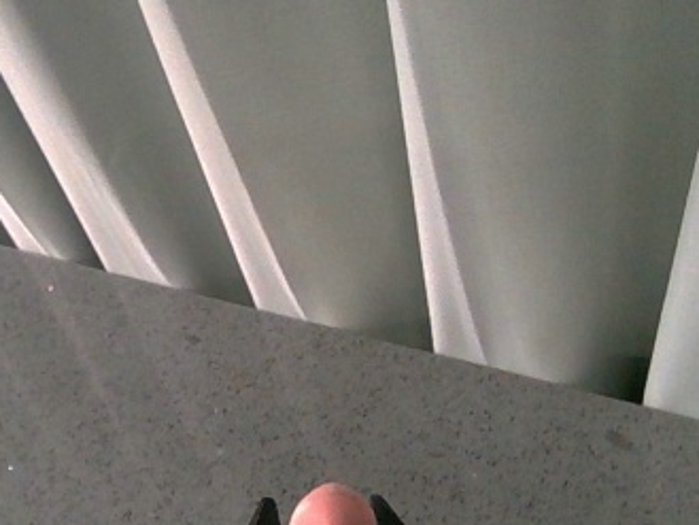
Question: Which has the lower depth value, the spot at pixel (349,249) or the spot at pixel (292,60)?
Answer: The spot at pixel (292,60).

